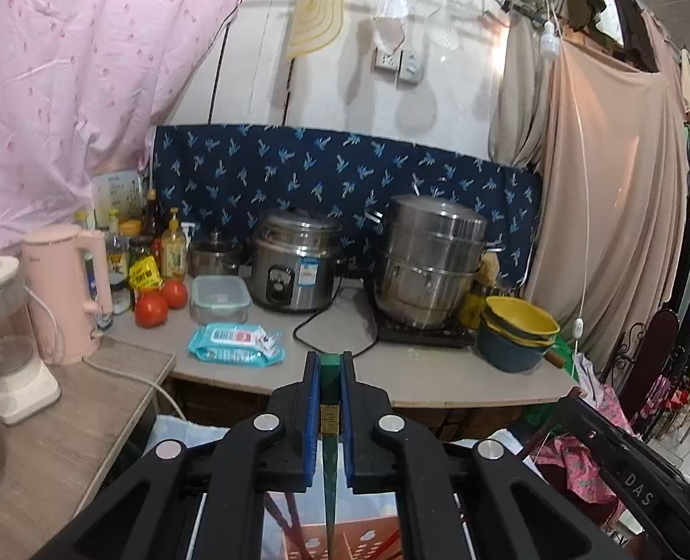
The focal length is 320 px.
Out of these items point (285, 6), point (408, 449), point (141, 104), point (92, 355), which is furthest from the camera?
point (285, 6)

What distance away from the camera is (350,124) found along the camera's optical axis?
1.07 m

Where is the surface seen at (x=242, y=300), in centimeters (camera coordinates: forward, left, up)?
(75.9, 25.3, -5.1)

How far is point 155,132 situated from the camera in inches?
36.16

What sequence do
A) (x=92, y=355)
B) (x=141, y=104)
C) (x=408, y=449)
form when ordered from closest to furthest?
(x=408, y=449) < (x=92, y=355) < (x=141, y=104)

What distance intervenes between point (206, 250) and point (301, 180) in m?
0.39

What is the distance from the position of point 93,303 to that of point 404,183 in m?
0.96

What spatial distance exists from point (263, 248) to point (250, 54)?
0.78 meters

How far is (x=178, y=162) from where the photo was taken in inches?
38.52

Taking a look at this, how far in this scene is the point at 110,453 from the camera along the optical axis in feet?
1.00

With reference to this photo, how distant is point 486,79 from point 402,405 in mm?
1250

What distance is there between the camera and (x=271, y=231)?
2.683 feet

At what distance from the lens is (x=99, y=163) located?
710 mm

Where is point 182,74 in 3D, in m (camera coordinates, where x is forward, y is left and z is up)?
(0.848, 0.565, 0.730)

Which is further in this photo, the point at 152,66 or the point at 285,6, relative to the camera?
the point at 285,6

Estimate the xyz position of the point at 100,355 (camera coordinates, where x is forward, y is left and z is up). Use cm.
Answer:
(48.2, 47.9, -15.1)

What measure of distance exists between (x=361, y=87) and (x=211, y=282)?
2.831 feet

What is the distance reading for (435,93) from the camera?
104.9 centimetres

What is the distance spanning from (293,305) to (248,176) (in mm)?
490

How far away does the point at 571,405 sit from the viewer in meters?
0.15

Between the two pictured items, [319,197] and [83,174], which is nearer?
[83,174]

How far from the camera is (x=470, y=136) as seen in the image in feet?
3.66
